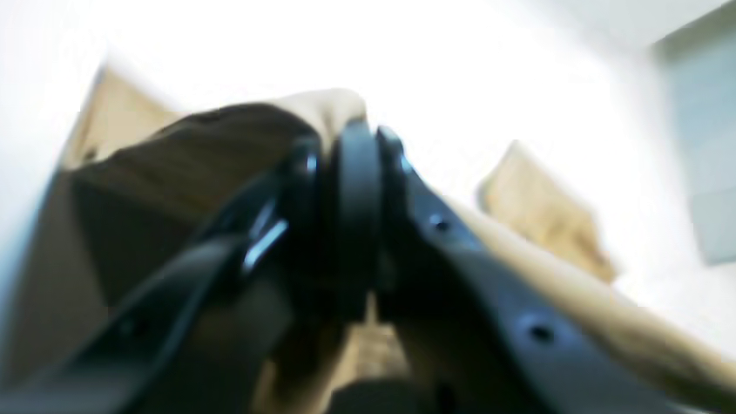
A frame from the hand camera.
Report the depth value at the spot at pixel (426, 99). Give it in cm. 50.0
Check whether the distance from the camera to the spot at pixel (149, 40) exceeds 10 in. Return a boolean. True
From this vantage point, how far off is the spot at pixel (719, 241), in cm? 76.0
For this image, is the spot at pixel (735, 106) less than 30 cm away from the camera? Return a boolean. False
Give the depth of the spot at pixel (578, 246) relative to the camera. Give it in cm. 58.4
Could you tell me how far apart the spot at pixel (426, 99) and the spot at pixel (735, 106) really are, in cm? 57.2
